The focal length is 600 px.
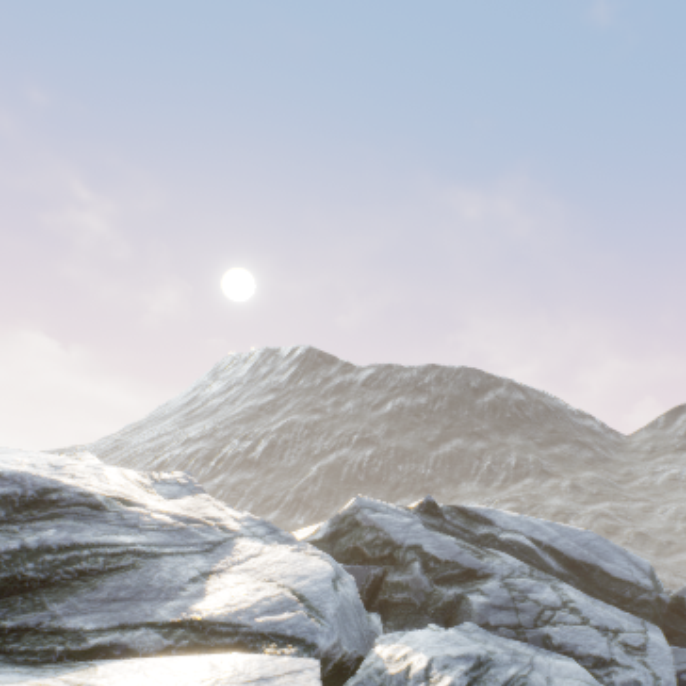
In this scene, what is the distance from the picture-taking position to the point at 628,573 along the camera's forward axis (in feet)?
64.1

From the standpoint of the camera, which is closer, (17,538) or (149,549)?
(17,538)

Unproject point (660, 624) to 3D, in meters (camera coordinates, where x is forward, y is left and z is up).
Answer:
(17.92, -10.72, -9.56)

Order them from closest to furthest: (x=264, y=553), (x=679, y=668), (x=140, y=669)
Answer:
(x=140, y=669) → (x=264, y=553) → (x=679, y=668)

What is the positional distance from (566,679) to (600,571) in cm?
932

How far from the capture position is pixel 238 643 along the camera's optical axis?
9520 millimetres

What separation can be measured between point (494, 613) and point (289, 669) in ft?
30.6

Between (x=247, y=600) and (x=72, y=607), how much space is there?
288cm

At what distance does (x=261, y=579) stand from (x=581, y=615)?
991 cm

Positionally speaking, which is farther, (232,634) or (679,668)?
(679,668)

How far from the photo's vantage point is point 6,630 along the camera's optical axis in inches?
365

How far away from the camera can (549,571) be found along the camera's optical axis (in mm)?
19097

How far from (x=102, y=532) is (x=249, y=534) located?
12.1 ft

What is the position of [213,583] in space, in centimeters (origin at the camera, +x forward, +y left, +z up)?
(1168, 252, -484)

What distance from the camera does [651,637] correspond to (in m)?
15.3

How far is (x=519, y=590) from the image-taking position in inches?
666

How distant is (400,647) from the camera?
40.6 ft

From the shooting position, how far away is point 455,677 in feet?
34.8

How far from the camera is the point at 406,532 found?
63.0 ft

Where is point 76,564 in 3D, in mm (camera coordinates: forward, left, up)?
(11173, 4812, -4157)

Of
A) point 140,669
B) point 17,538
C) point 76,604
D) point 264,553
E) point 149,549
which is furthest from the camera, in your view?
point 264,553

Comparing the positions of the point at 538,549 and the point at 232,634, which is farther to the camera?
the point at 538,549

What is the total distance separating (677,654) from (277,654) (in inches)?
590
